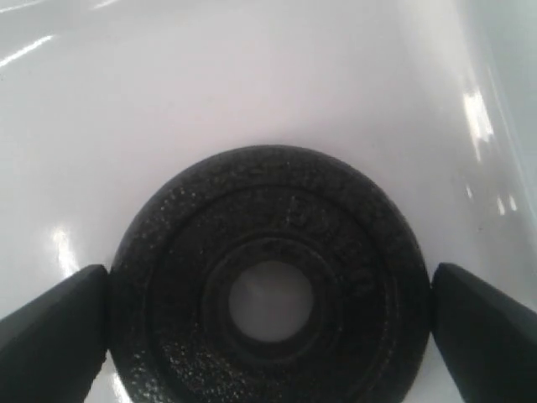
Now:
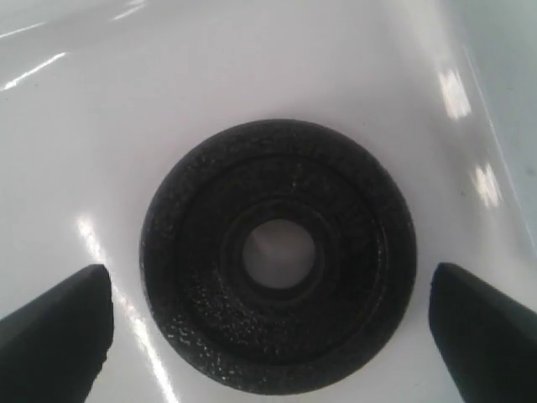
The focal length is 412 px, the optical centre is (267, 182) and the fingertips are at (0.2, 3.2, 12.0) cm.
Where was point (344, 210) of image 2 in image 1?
[346, 249]
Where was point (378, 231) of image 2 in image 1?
[386, 273]
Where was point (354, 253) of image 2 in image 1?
[358, 299]
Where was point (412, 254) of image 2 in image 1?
[425, 300]
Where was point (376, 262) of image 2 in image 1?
[384, 309]
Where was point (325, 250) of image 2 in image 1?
[325, 297]
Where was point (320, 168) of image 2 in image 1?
[318, 200]
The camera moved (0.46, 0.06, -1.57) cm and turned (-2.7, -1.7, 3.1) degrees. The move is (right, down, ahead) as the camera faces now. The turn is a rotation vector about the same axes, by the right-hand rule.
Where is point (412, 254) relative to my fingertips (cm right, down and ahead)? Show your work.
Match in image 1: (425, 300)
Lens distortion: small
Without the rotation = (425, 300) rotated by (2.7, 1.7, -3.1) degrees = (443, 272)
Disparity in x = 443 - 412 = 31 px
Pixels from centre = 443 - 267 = 176 px
Depth = (focal length * move right - pixels from centre * move ahead) / disparity = (412 * 0.46 - 176 * (-1.57)) / 31 = (189.52 - (-276.32)) / 31 = 465.84 / 31 = 15.0 cm
Right of the camera = (x - centre x) * depth / focal length = (412 - 267) * 15.0 / 412 = 5.3 cm
Down from the camera = (y - centre y) * depth / focal length = (254 - 182) * 15.0 / 412 = 2.6 cm
From the fingertips = (right, down, depth) - fingertips = (5.3, 2.6, 15.0) - (0.2, 3.2, 12.0) = (5.1, -0.6, 3.0) cm
Is that point where the fingertips would close? no
